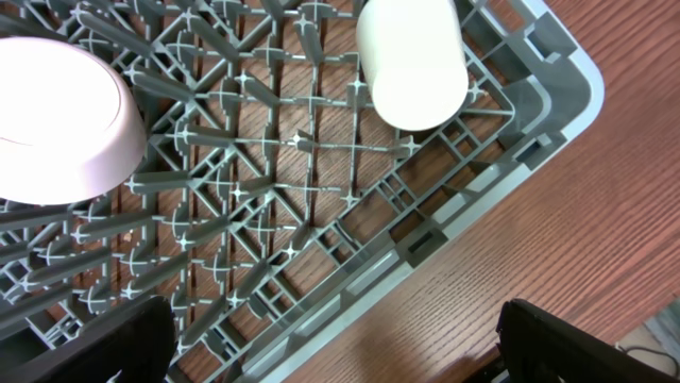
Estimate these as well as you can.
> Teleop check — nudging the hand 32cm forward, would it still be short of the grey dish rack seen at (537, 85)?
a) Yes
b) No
b) No
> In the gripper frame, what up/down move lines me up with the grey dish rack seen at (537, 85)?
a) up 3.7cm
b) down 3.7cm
a) up 3.7cm
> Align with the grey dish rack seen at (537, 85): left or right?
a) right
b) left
a) right
